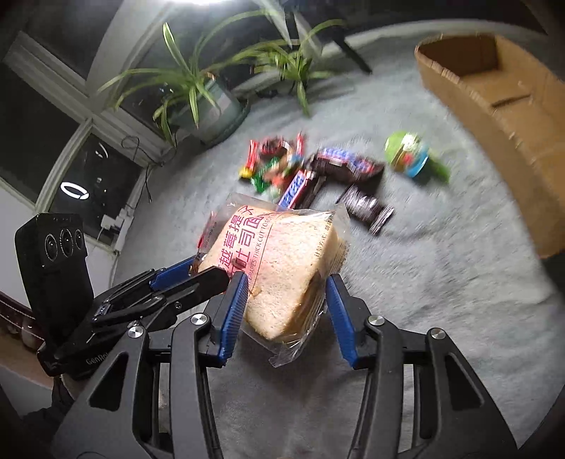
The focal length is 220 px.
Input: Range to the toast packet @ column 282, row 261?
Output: About 127 millimeters
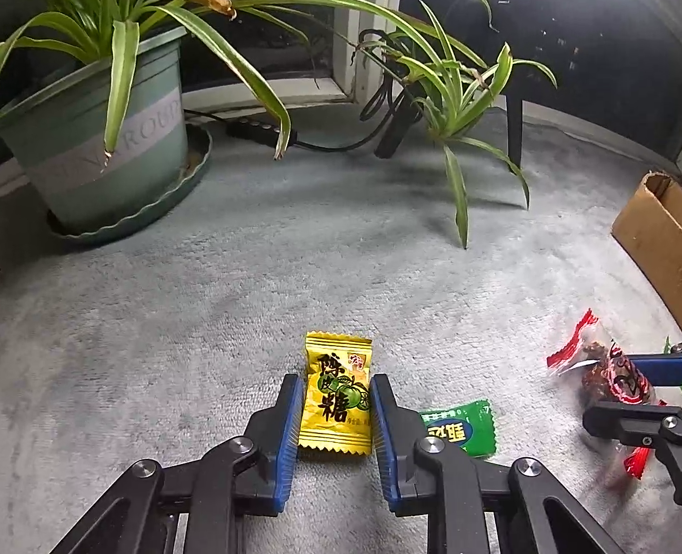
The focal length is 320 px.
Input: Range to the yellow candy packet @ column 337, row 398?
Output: About 117 millimeters
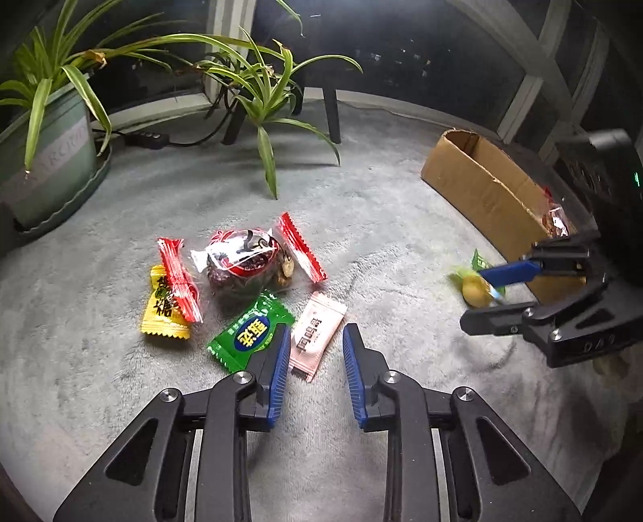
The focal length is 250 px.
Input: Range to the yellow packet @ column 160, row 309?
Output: About 112 millimeters
